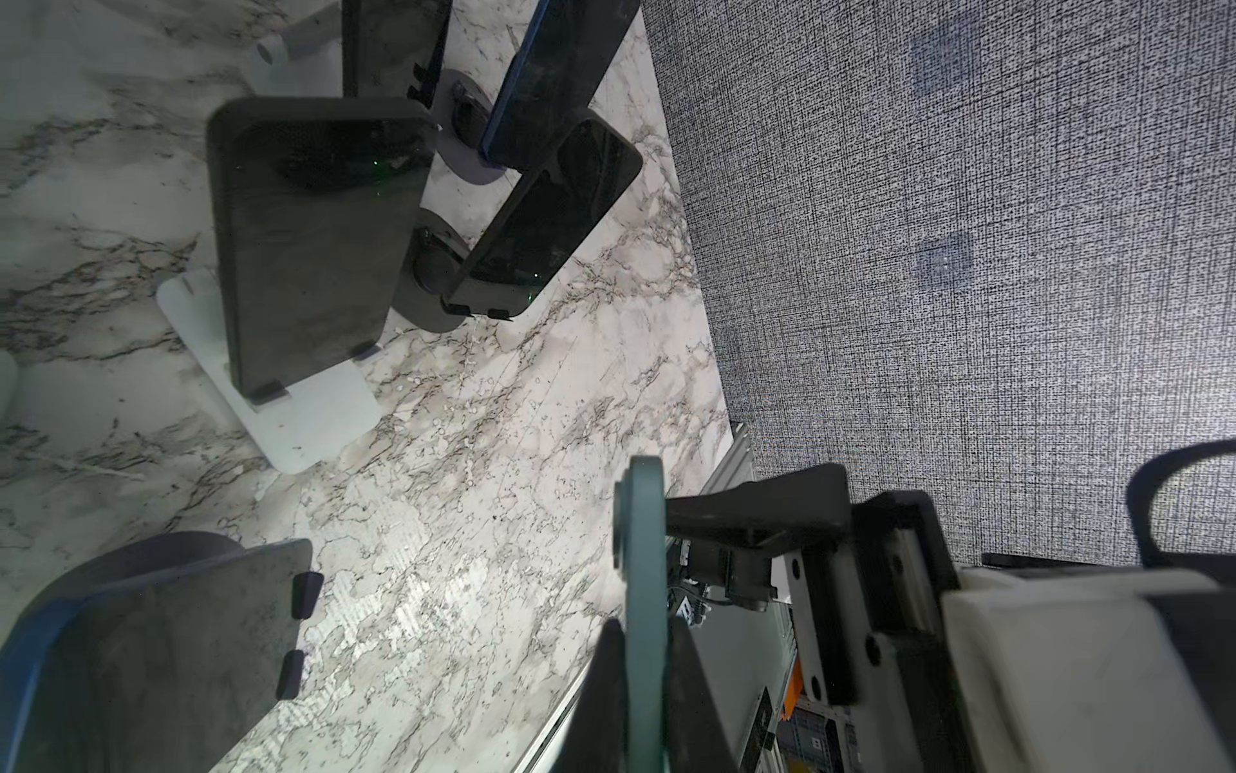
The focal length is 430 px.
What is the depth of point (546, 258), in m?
0.299
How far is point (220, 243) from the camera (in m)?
0.138
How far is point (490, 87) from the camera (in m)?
0.392
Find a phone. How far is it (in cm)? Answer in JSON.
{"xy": [319, 167], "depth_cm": 13.9}
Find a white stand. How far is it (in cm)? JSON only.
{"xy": [302, 428], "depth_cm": 25.7}
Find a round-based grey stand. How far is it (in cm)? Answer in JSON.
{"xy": [435, 256], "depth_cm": 32.7}
